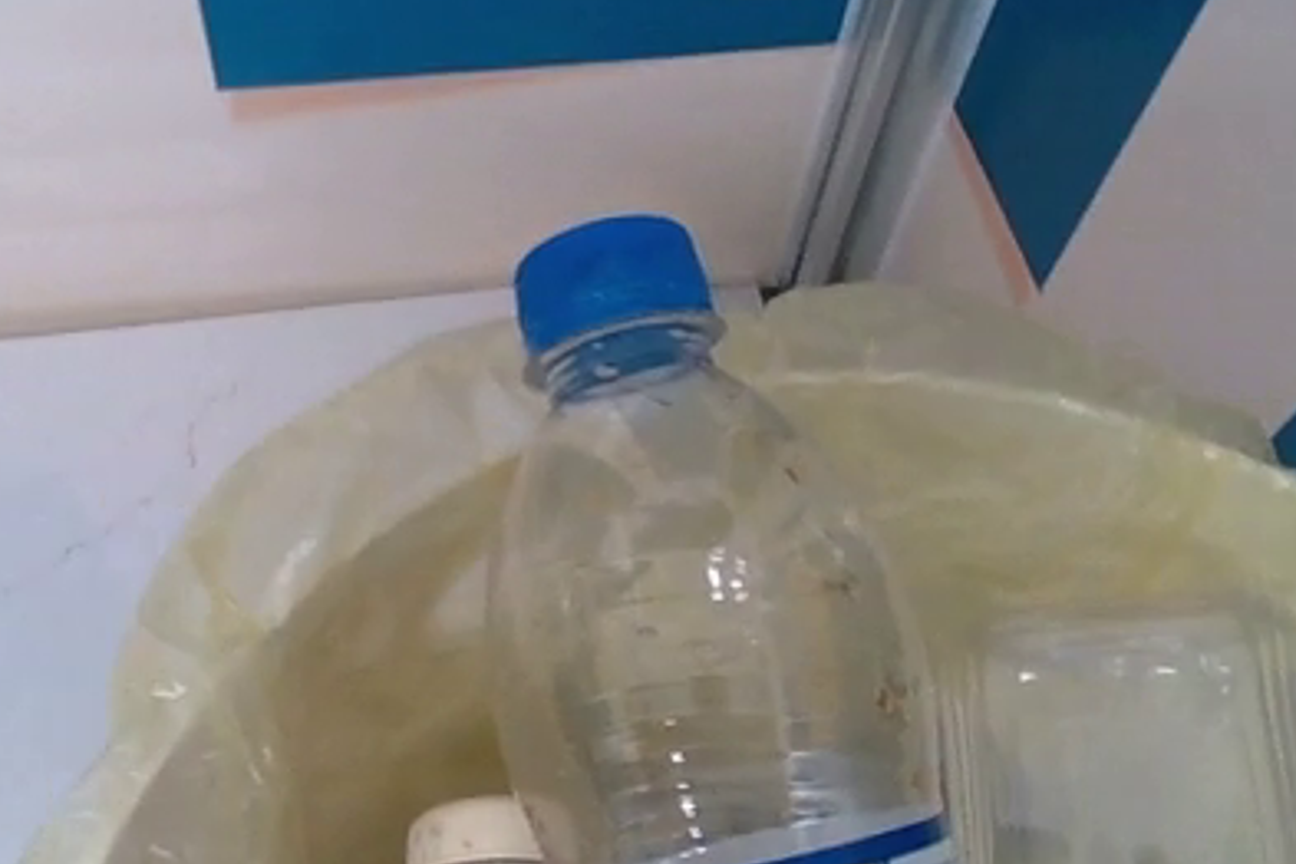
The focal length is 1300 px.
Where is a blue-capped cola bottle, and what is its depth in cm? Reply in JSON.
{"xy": [710, 707], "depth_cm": 16.9}
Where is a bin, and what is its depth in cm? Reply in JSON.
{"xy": [216, 707], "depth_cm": 18.6}
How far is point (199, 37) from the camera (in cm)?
48.2
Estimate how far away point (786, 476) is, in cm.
18.4
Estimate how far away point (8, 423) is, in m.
0.569
